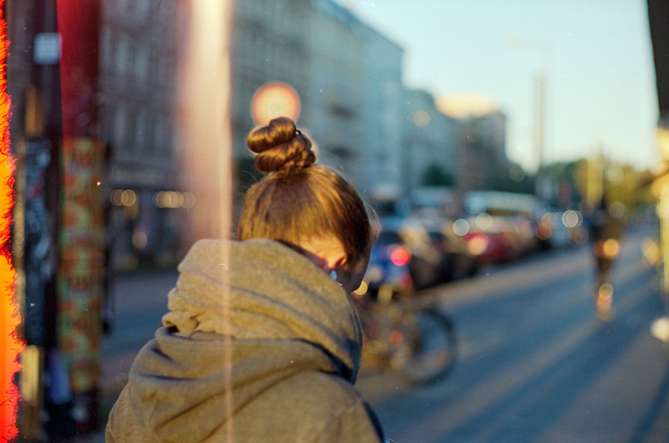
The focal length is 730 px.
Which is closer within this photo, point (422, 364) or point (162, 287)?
point (422, 364)

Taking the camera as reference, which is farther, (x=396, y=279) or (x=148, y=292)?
(x=148, y=292)

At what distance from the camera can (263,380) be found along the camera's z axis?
1.06 meters

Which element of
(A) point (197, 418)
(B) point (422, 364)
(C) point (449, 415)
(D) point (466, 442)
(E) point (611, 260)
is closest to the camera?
(A) point (197, 418)

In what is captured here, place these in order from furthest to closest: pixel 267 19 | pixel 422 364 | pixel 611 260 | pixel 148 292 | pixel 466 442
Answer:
pixel 267 19
pixel 148 292
pixel 611 260
pixel 422 364
pixel 466 442

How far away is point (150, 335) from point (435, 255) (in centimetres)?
877

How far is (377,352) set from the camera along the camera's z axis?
250 inches

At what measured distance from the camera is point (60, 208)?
411 centimetres

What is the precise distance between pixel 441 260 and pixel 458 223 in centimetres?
787

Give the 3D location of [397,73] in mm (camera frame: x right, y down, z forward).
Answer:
(324, -755, 3725)

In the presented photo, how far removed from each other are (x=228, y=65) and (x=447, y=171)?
25.7 metres

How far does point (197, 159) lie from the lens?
2778cm

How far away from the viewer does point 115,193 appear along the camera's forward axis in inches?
1055

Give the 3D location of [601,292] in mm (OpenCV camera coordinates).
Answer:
(3761, 995, 10242)

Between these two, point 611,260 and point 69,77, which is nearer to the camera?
point 69,77

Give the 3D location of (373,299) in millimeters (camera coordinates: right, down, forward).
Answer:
(419, 840, 7836)

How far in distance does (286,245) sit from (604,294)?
388 inches

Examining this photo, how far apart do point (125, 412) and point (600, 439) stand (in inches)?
129

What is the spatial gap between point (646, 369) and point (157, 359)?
21.1ft

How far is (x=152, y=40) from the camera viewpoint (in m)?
17.3

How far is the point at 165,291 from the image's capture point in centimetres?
1627

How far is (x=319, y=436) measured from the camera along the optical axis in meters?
1.02

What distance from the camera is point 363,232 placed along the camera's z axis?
50.6 inches
